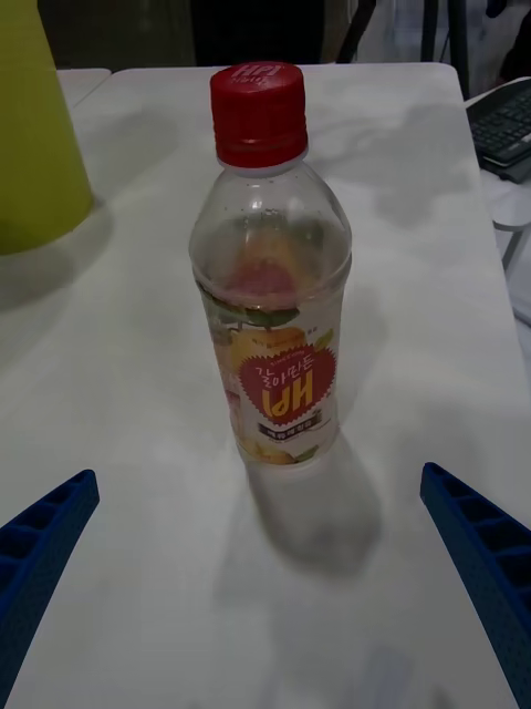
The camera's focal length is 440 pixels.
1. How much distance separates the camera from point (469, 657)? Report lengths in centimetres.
Roughly 20.6 centimetres from the viewpoint.
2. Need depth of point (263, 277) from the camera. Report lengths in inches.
It's about 6.3 inches away.
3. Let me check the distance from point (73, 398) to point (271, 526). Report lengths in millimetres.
Just about 175 millimetres.
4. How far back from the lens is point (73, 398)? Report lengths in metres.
Approximately 0.321 metres.
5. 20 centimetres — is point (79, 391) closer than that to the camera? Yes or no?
no
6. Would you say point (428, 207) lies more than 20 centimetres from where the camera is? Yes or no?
yes
